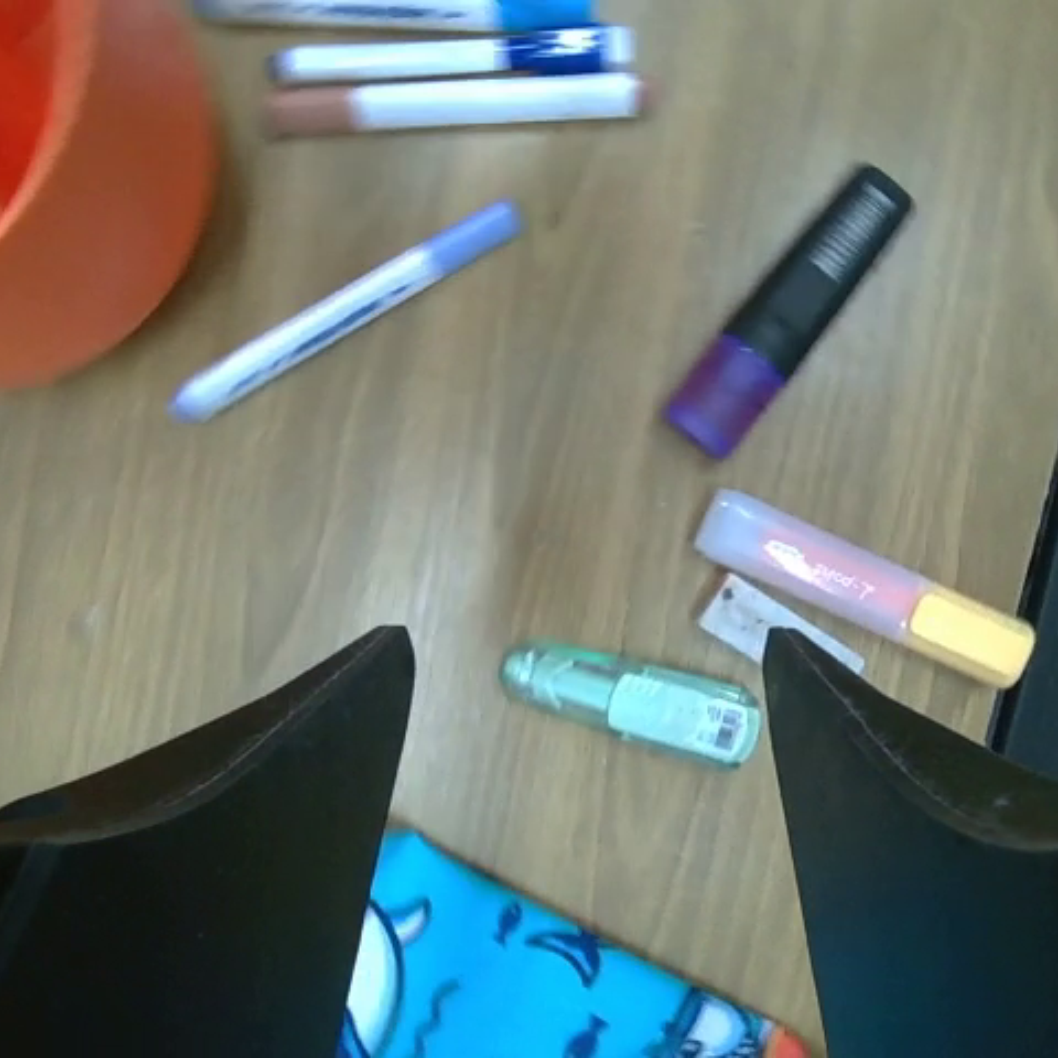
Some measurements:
the yellow cap at <986, 644> measured width	0.02 metres.
sensor-to-blue cap at <488, 230> distance	0.27 metres.
the yellow cap at <986, 644> longest visible dimension	0.04 metres.
the purple marker at <746, 364> length	0.11 metres.
